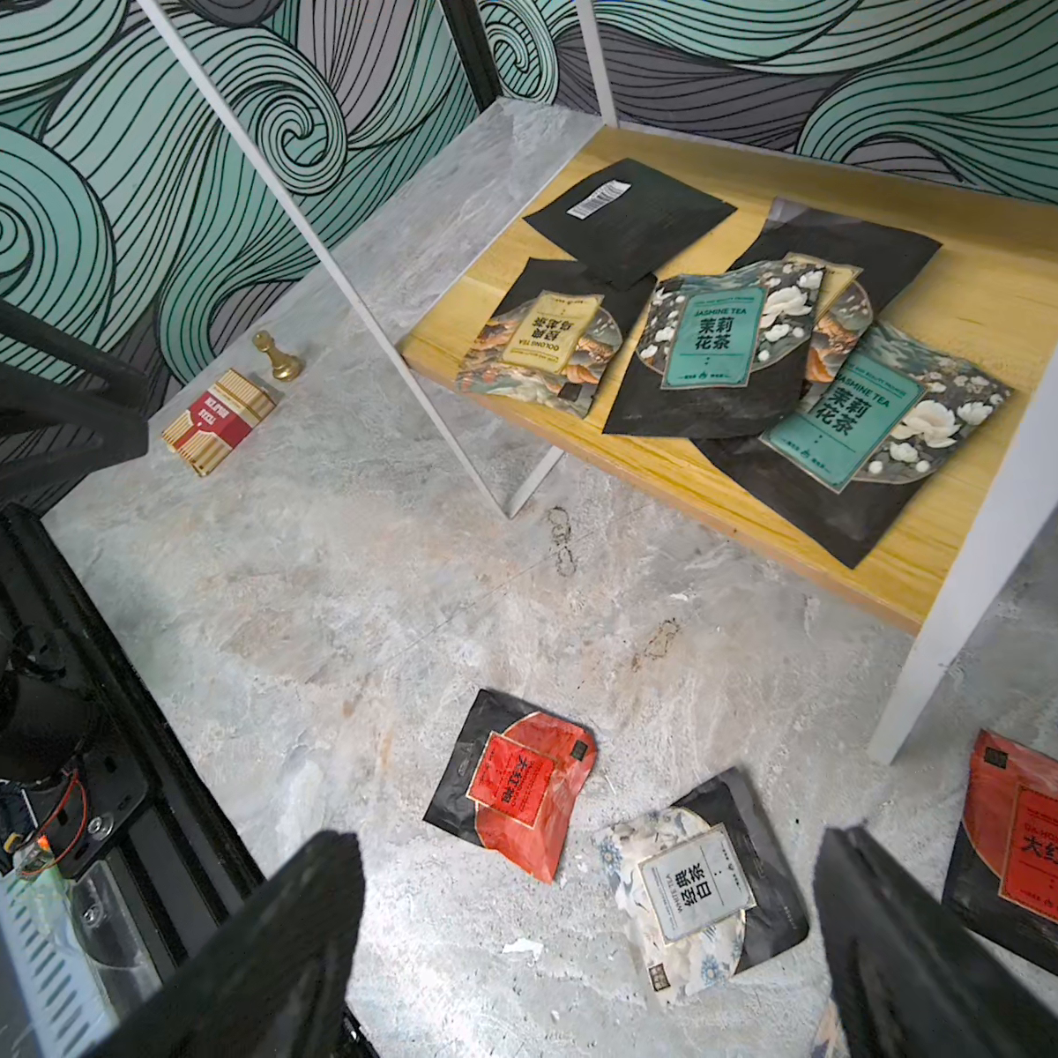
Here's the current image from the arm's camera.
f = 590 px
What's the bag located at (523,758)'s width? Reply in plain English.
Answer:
Something like 80 mm.
